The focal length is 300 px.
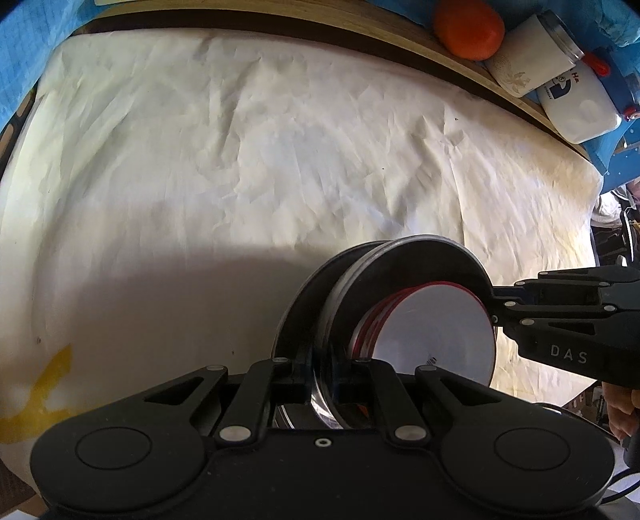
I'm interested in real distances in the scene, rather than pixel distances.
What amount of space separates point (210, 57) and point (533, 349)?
322mm

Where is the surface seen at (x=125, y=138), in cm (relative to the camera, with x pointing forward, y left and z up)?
(17.1, 14.7, 10.3)

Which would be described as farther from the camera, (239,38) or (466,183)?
(466,183)

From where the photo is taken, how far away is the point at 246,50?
20.7 cm

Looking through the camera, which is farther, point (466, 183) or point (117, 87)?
point (466, 183)

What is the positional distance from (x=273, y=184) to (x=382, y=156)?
0.329ft

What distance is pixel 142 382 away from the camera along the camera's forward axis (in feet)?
0.511

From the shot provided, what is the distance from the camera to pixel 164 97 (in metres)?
0.185

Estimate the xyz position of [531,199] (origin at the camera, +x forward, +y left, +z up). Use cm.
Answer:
(31.1, -26.8, 10.0)

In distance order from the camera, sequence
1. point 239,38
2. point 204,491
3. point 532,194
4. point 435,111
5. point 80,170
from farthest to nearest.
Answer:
point 532,194 → point 435,111 → point 239,38 → point 80,170 → point 204,491

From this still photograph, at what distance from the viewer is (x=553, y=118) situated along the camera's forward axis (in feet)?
0.826

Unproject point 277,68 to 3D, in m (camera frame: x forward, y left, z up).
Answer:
(0.218, 0.041, 0.185)

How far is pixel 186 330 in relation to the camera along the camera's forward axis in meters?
0.171

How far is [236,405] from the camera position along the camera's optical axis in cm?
7.1

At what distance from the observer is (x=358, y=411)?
0.452ft

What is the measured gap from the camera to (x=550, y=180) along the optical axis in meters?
0.329

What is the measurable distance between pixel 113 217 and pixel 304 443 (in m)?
0.187

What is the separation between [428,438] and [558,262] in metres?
0.394

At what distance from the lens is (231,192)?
0.637 feet

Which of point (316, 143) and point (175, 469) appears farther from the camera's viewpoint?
point (316, 143)

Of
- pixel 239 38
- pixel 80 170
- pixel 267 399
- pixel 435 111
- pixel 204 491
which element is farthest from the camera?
pixel 435 111

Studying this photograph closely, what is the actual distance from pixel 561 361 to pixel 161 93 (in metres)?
0.321

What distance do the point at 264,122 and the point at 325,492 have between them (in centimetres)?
23.3
